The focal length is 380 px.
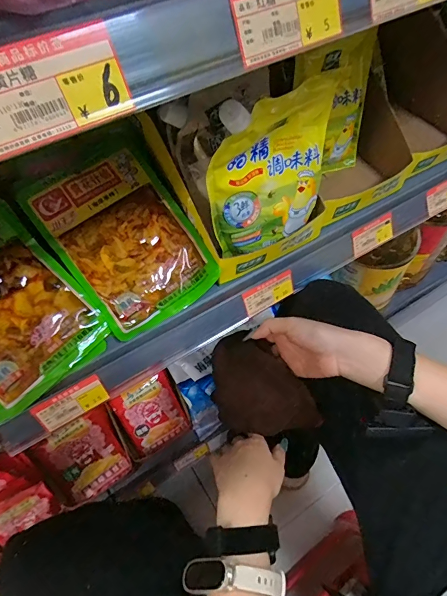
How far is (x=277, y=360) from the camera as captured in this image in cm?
45.3

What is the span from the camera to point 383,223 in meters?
0.496

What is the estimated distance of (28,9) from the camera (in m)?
0.162

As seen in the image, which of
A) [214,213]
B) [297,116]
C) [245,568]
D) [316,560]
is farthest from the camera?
[316,560]

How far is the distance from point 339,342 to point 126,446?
1.497 ft

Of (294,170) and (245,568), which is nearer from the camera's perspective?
(245,568)

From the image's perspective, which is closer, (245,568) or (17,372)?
(245,568)

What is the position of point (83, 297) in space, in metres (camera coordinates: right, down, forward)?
(-0.147, -0.001, 0.402)

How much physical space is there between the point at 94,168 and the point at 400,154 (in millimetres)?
368

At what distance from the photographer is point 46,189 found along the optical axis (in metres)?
0.409

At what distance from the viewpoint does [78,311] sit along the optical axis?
15.62 inches

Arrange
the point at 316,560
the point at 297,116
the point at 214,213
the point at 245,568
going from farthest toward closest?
1. the point at 316,560
2. the point at 214,213
3. the point at 297,116
4. the point at 245,568

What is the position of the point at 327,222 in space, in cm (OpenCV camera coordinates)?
(12.7, -9.2, 46.6)

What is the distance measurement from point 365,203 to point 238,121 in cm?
23.9

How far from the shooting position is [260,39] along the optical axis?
0.677 feet

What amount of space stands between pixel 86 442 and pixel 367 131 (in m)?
0.632

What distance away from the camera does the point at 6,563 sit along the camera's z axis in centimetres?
34.9

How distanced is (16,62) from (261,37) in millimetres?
123

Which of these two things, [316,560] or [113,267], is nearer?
[113,267]

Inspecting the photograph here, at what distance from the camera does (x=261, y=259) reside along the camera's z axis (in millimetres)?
429

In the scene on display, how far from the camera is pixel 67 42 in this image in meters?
0.168

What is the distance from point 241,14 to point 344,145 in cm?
33.7

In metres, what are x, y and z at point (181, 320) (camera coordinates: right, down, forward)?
(-0.048, 0.025, 0.434)
